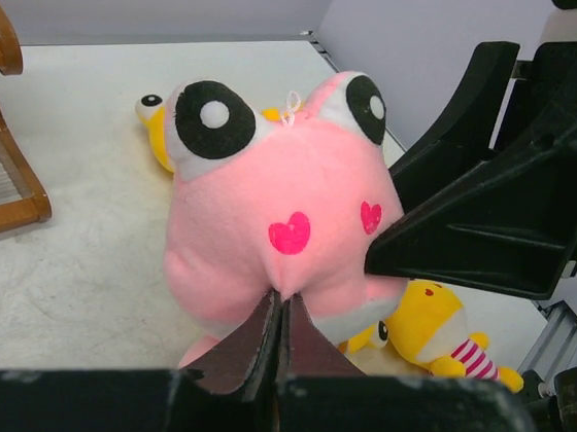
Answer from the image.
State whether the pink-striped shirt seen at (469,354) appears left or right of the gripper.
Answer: right
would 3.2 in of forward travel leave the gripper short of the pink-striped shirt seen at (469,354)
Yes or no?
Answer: yes
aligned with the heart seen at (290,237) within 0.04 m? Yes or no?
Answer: yes
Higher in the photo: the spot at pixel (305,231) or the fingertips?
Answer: the spot at pixel (305,231)
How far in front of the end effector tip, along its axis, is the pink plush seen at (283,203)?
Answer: 0.021 m
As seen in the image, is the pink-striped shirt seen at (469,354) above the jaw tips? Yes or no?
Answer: no
